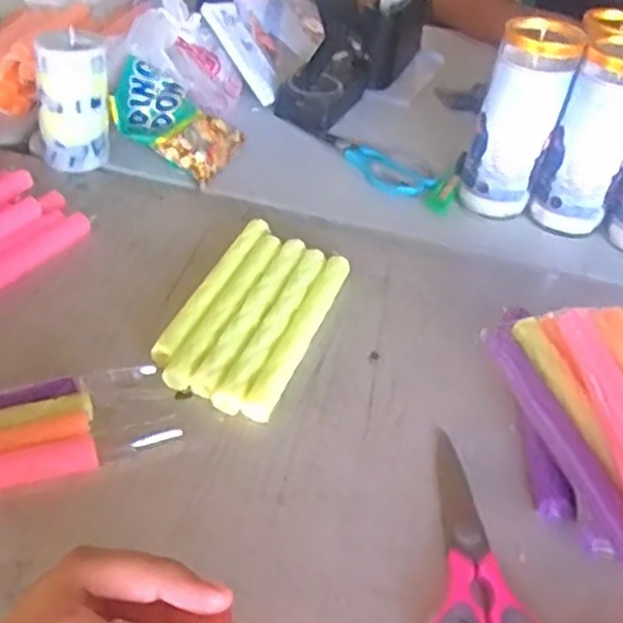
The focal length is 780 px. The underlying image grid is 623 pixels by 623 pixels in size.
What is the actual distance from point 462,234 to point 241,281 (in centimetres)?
25.7

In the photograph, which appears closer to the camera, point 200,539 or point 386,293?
point 200,539

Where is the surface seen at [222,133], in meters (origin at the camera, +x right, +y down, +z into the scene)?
(-0.097, -0.190, 0.834)

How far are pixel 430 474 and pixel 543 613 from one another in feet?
0.380

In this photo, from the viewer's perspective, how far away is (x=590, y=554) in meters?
0.488

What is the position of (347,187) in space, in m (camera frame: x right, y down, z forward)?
(0.037, -0.131, 0.833)

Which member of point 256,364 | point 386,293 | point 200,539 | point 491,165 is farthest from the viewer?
point 491,165

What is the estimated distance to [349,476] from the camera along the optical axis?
21.22 inches

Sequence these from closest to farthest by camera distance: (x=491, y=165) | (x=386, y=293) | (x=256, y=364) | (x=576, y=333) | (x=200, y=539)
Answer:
(x=200, y=539) → (x=576, y=333) → (x=256, y=364) → (x=386, y=293) → (x=491, y=165)

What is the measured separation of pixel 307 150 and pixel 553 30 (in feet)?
0.882

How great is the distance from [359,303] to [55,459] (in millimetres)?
291

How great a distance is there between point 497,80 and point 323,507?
1.459 feet

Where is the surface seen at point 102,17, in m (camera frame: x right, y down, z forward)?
(-0.282, -0.394, 1.034)

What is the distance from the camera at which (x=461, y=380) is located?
2.020 ft

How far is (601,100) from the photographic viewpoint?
2.423 feet

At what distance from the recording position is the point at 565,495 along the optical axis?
1.704 feet

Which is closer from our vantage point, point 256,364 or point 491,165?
point 256,364

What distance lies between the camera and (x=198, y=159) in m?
0.803

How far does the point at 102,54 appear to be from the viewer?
0.763 metres

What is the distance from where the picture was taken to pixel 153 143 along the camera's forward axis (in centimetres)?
82.0

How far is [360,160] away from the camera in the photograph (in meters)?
0.874

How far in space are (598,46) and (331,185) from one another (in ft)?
0.897
